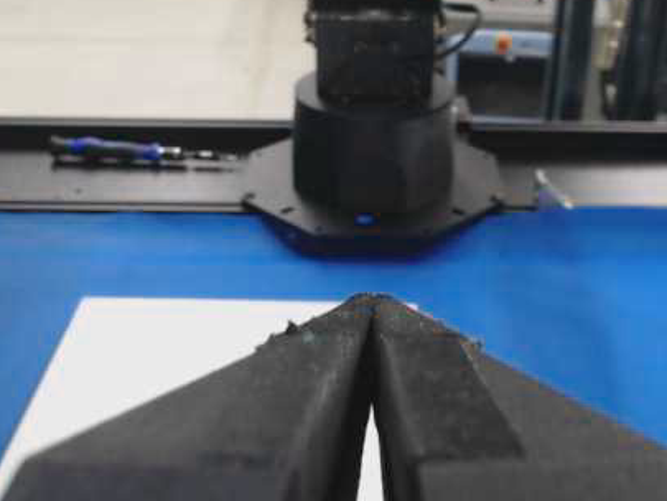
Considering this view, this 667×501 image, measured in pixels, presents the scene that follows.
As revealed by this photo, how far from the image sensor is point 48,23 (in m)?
3.548

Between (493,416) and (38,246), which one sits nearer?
(493,416)

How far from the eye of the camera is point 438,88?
787 millimetres

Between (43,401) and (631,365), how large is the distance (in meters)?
0.353

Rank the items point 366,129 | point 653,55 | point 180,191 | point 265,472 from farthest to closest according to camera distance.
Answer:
point 653,55 > point 180,191 > point 366,129 > point 265,472

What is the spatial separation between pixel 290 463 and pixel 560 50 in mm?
1958

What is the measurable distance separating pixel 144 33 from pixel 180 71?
38.3 cm

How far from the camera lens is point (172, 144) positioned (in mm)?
955

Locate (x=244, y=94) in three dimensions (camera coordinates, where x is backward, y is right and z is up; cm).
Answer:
(-299.2, -25.1, 44.0)

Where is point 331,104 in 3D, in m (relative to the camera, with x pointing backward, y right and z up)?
(-0.762, -0.001, 0.105)

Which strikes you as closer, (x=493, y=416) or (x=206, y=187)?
(x=493, y=416)

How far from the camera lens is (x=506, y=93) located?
8.205 ft

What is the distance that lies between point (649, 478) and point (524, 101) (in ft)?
7.981

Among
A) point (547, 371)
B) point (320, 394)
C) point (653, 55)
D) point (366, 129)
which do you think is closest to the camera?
point (320, 394)

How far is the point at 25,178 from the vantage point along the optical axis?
893 mm

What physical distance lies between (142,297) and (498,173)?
30.1cm

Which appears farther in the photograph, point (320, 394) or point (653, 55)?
point (653, 55)

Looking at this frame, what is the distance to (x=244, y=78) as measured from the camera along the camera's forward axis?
310.1 cm

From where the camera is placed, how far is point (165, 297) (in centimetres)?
70.8

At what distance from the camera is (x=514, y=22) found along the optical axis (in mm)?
2525

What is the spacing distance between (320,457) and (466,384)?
0.018m

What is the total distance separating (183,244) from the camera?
2.542 feet

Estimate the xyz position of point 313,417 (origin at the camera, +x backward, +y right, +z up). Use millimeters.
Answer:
(-108, -2, -17)
